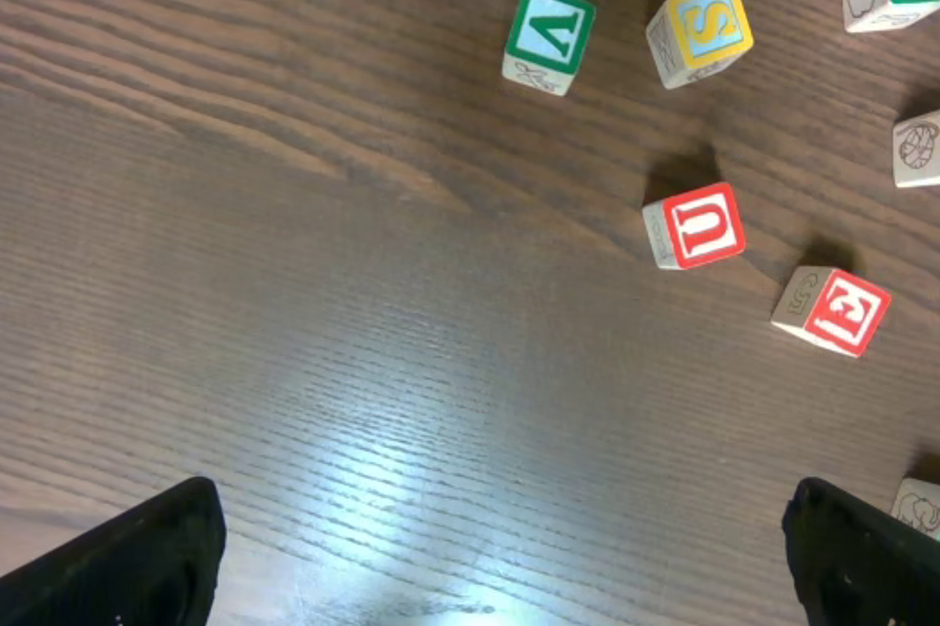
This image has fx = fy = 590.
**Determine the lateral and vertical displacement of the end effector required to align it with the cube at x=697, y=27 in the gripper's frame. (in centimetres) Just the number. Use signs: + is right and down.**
[8.0, -7.0]

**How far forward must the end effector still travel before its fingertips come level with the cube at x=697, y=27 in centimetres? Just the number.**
19.0

